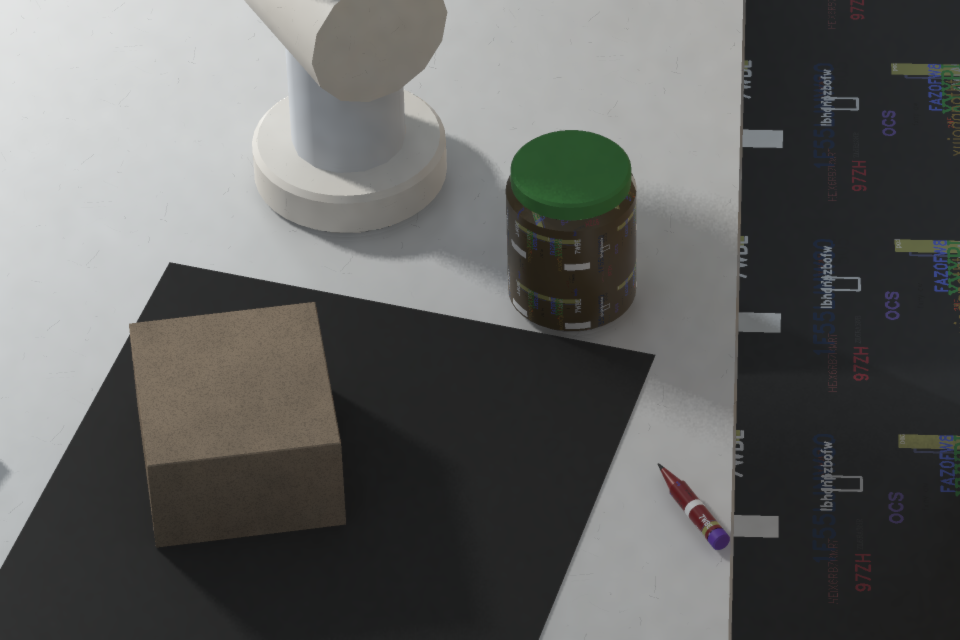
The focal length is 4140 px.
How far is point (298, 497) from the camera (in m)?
2.715
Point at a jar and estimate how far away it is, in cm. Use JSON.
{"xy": [571, 231], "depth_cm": 280.8}
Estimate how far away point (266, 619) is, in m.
2.676
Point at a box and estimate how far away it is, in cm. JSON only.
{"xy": [237, 424], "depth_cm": 270.4}
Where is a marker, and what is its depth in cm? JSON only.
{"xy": [695, 510], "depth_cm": 272.6}
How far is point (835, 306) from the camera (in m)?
3.961
